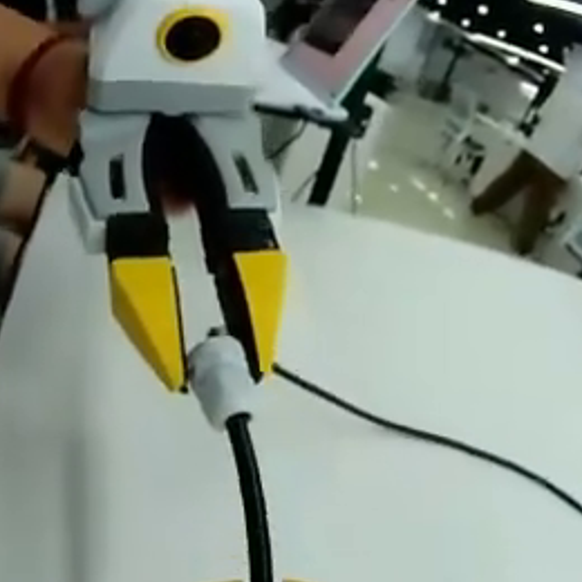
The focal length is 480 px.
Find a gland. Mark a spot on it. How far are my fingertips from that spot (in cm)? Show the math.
Where the fingertips would meet: at (261, 575), depth ≈ 12.5 cm
Gland: at (220, 395), depth ≈ 14.9 cm
Ahead = object depth − fingertip depth = 14.9 − 12.5 = 2.4 cm
Right of the fingertips ≈ -1.2 cm
Down from the fingertips ≈ -5.0 cm
Distance = √(ahead² + right² + down²) = √(2.4² + (-1.2)² + (-5.0)²) = 5.7 cm
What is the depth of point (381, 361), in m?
0.446
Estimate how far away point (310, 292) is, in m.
0.500
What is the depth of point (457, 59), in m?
4.667
